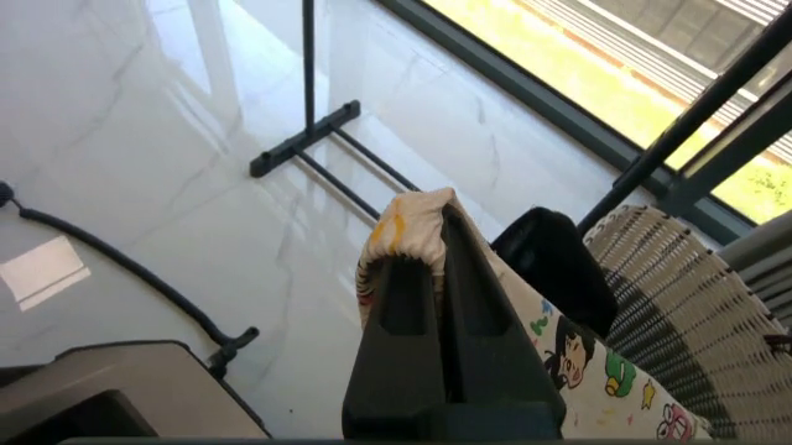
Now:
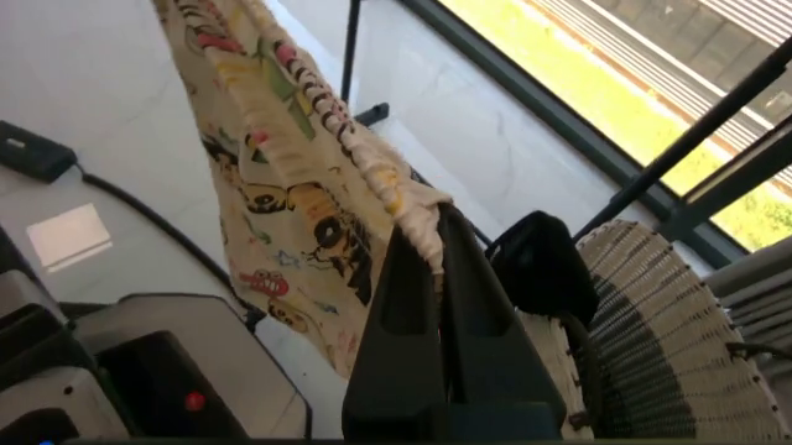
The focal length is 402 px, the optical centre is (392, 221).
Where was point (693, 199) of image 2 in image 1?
[690, 174]
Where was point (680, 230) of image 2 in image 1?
[680, 206]
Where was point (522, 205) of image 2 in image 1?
[513, 197]
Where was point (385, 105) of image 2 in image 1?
[356, 103]
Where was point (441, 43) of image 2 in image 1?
[409, 32]
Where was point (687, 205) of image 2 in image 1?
[684, 180]
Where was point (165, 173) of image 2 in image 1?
[112, 199]
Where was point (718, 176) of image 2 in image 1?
[711, 149]
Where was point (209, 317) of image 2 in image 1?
[166, 366]
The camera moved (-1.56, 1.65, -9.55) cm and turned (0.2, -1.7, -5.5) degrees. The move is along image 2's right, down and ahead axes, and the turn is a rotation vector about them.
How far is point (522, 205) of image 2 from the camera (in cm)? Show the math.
Same point in image 1: (513, 197)
Lens distortion: small
Without the rotation = (513, 197) rotated by (-0.2, 1.7, 5.5) degrees = (528, 211)
Disparity in x = 528 - 522 = 6 px, too small to triangulate
Depth ≈ 112.6 cm
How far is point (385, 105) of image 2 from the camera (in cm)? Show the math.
Same point in image 1: (356, 103)
Lens distortion: small
Without the rotation = (356, 103) rotated by (-0.2, 1.7, 5.5) degrees = (379, 102)
Disparity in x = 379 - 385 = -6 px, too small to triangulate
Depth ≈ 118.8 cm
